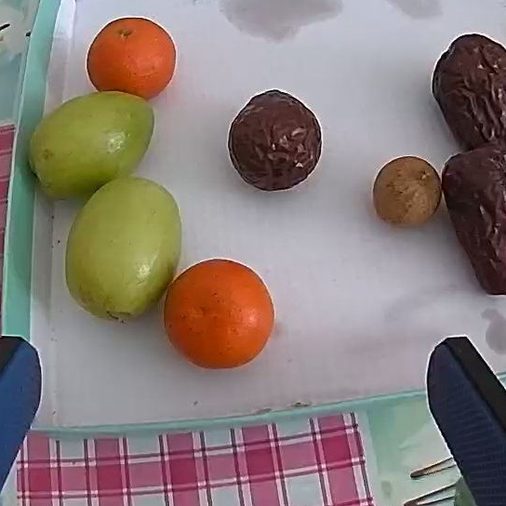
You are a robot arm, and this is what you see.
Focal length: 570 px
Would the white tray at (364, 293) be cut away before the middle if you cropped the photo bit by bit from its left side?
no

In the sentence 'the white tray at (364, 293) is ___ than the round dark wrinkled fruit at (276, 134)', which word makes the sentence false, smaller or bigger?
smaller

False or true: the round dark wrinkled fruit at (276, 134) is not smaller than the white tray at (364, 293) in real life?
false

